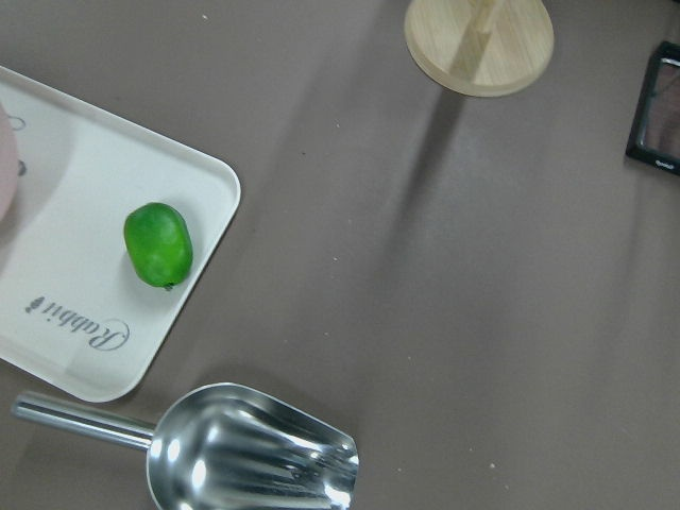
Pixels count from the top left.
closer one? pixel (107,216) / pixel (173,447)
pixel (173,447)
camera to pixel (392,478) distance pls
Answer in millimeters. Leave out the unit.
370
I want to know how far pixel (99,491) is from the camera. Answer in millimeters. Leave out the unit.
360
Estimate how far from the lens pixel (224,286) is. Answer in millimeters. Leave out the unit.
411
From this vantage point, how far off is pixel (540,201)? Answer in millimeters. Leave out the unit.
444
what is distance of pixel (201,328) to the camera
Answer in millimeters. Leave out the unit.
399
